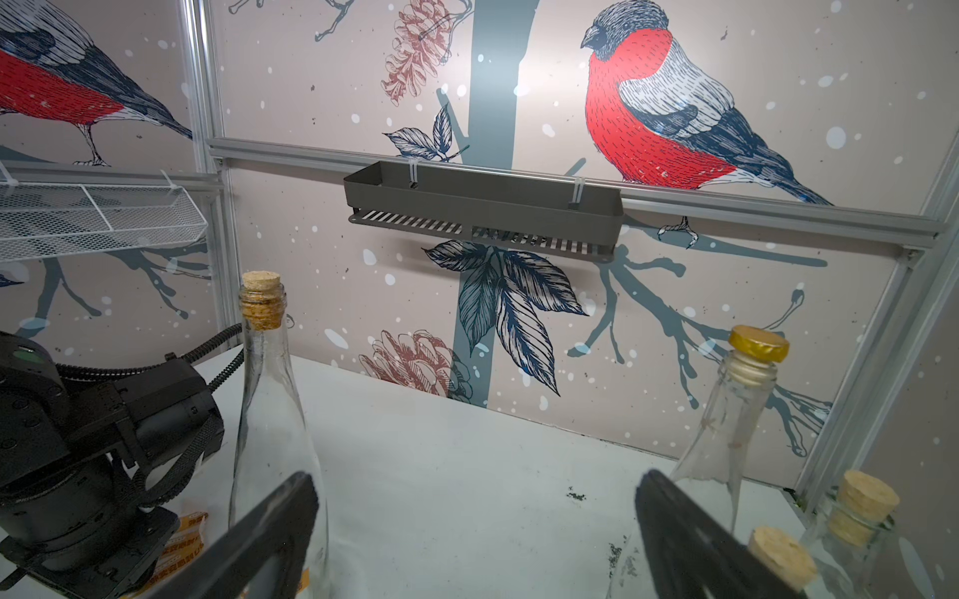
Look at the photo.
sideways alignment to the rough cork stopper located at (261, 294) (cm; count right as positive): -15
lateral move to align with the tall corked bottle located at (274, 444) (cm; count right as positive): -15
range to the rough cork stopper located at (261, 294) (cm): 23
